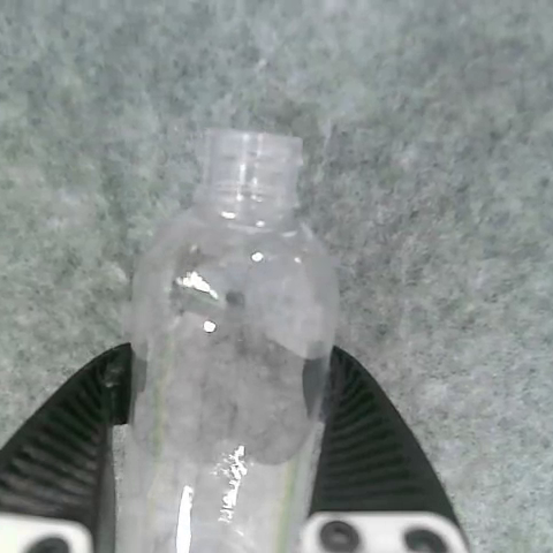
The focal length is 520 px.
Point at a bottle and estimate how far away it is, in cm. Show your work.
Location: (236, 282)
Edges: (132, 338), (330, 351)
Size in the image = sqrt((330 - 132)^2 + (351 - 338)^2) = 198 px
Physical size: about 4.8 cm
Depth = focal length * physical size / size in the image = 520 * 4.8 / 198 = 12.6 cm
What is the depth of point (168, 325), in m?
0.122
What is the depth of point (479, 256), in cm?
13.0
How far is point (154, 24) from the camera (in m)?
0.105
